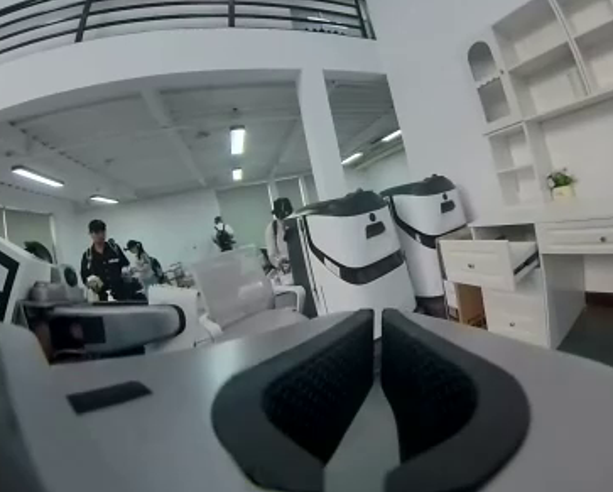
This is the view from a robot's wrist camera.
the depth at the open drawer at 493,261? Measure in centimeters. 85 cm.
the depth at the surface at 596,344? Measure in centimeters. 76 cm.
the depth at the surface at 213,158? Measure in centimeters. 506 cm.
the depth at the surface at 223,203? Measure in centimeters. 635 cm.
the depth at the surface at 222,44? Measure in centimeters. 186 cm.
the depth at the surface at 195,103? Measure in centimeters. 287 cm.
